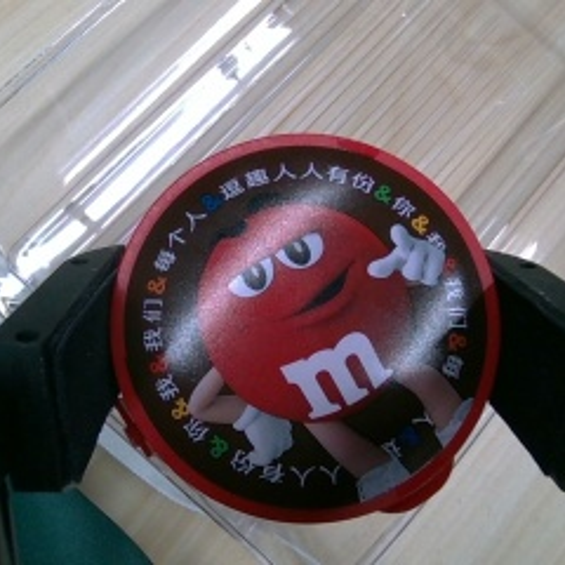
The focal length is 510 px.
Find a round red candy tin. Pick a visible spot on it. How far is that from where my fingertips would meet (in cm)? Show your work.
Where the fingertips would meet: pixel (307, 316), depth: about 11.4 cm
Round red candy tin: pixel (307, 311), depth: about 8.1 cm
Ahead = object depth - fingertip depth = 8.1 - 11.4 = -3.3 cm
Right of the fingertips: about -0.3 cm
Down from the fingertips: about -0.3 cm
Total distance = sqrt(ahead^2 + right^2 + down^2) = sqrt((-3.3)^2 + (-0.3)^2 + (-0.3)^2) = 3.3 cm
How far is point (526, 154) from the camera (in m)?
0.242
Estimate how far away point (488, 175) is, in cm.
23.8
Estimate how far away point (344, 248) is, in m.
0.082
